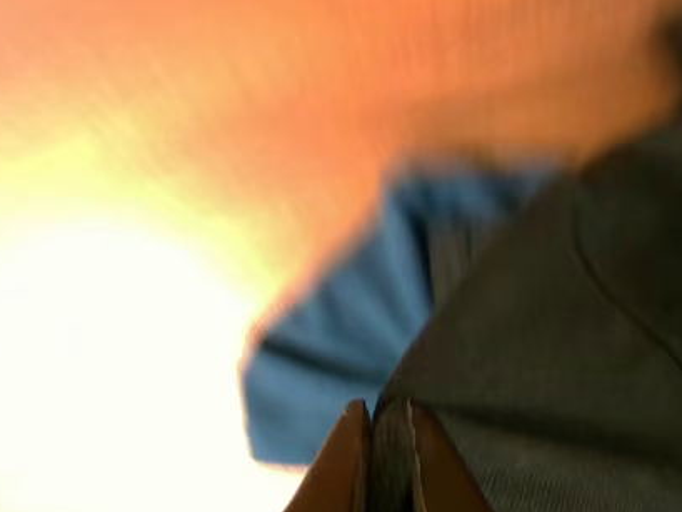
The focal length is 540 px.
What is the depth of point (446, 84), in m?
0.304
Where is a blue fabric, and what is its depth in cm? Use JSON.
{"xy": [332, 347], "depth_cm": 30.0}
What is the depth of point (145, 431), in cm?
32.1
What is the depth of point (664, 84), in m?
0.285
